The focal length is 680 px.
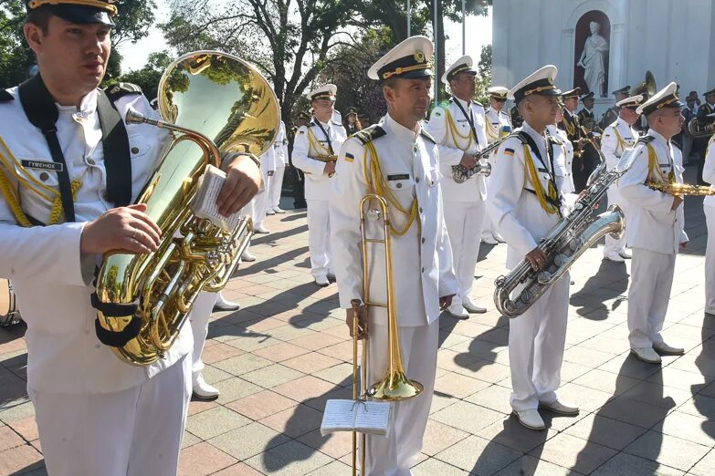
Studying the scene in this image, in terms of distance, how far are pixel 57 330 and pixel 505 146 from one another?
10.9 ft

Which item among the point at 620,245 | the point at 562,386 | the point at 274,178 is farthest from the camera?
the point at 274,178

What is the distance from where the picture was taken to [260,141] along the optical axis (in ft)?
9.25

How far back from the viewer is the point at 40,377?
7.38 feet

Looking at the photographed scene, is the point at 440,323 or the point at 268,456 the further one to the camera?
the point at 440,323

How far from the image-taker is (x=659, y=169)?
18.9 ft

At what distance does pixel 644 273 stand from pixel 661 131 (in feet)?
4.05

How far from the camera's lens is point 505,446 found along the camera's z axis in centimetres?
440

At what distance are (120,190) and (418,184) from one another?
1.82 meters

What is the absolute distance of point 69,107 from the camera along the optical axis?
2.32 metres

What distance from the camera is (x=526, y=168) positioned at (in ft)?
15.4

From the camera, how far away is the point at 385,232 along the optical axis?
360 centimetres

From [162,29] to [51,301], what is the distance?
3219cm

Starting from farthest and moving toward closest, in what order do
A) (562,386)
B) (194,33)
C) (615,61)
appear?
1. (194,33)
2. (615,61)
3. (562,386)

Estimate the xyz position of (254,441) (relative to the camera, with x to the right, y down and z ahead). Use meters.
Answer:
(-0.67, 1.34, 4.57)

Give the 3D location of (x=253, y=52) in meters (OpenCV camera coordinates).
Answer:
(-4.55, -8.18, 30.17)

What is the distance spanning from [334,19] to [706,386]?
2650cm

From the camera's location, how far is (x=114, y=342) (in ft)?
6.56

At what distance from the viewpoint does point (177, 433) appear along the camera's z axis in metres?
2.51

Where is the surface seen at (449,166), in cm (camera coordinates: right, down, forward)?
(108, -83, 789)

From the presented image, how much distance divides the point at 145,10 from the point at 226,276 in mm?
34806

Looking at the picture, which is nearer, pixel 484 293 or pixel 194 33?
pixel 484 293

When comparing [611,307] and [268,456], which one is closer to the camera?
[268,456]
